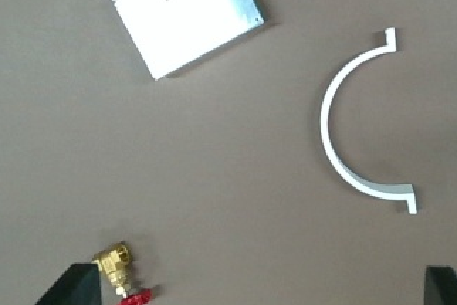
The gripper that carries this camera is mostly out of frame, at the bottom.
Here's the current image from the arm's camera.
**Question:** Does the white curved bracket appear on the left or right relative to the tool tip?
**Answer:** The answer is right.

**Question:** Depth of the white curved bracket from the viewer, in centimetres?
**Answer:** Approximately 59.4 cm.

